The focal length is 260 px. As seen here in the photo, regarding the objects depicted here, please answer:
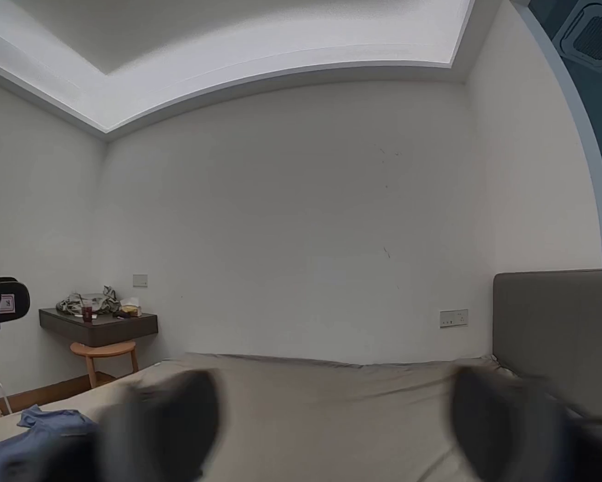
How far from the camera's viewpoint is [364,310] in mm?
1398

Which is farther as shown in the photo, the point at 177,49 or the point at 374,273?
the point at 177,49

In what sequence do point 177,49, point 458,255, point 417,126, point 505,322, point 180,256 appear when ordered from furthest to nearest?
point 177,49 > point 180,256 > point 417,126 > point 458,255 > point 505,322

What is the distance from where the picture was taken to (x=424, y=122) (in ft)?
4.791

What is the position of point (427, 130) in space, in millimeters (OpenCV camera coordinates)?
(785, -718, 1448)

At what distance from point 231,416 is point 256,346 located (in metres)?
0.714

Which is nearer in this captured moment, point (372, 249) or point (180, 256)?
point (372, 249)

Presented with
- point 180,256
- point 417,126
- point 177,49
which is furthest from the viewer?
point 177,49

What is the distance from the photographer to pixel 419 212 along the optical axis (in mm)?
1396

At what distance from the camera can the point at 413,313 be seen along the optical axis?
1.327 meters

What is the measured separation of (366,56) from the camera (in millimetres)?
1542

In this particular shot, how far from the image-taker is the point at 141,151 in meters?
1.987

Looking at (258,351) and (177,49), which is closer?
(258,351)

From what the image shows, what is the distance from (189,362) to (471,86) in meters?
2.550

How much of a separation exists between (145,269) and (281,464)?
1736 millimetres

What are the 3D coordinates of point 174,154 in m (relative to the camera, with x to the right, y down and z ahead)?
(-1.013, -0.685, 1.874)

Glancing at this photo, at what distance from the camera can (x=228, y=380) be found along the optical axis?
45.89 inches

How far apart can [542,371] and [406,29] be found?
2.170 m

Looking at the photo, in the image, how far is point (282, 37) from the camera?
166.0cm

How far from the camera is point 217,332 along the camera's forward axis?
1.592 meters

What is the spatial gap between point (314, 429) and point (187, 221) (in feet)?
5.019

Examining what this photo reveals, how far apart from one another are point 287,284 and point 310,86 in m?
1.381

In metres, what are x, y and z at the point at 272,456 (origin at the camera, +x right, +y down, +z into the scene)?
(-0.101, 0.610, 0.580)
